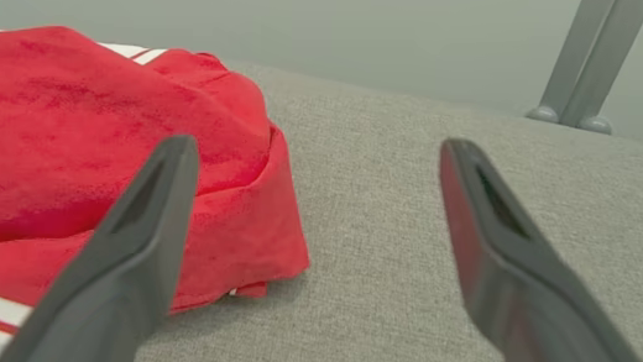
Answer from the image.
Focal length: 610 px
For the point at (340,241) versus the point at (374,113), the deeper object is the point at (374,113).
The camera's distance to the point at (631,163) comes out to 43.8 cm.
The distance between the lens and the point at (581,230) is 35.2 cm.
The picture puts the point at (203,267) at a depth of 24.0 cm.
The estimated depth of the point at (592,56) from the camera is 72.9 cm.
Along the camera's viewing axis, the point at (574,45) is 72.1 cm out.
